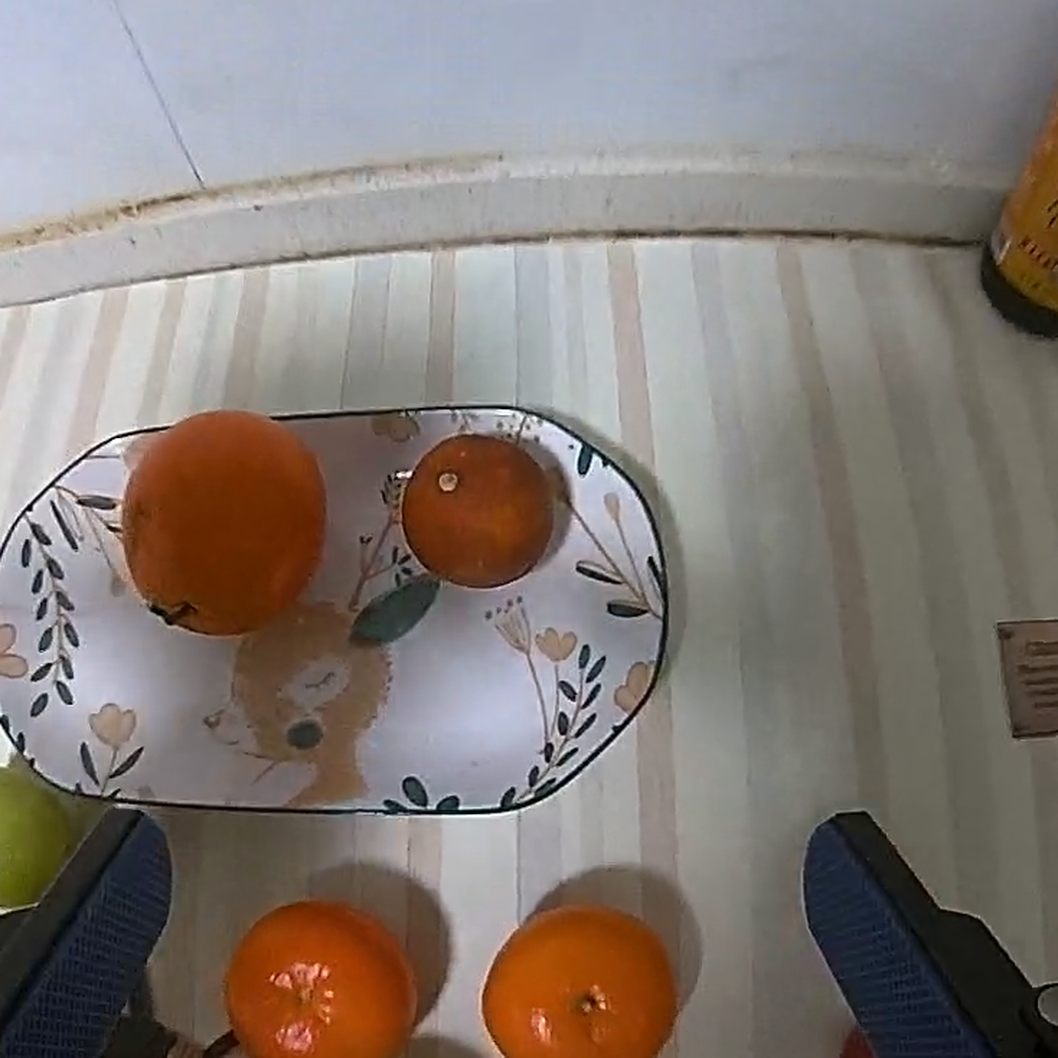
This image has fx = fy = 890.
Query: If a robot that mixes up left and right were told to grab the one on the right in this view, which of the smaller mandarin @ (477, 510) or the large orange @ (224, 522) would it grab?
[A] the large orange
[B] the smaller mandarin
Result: A
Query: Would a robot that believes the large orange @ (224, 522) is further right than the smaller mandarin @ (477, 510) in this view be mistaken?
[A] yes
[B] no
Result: A
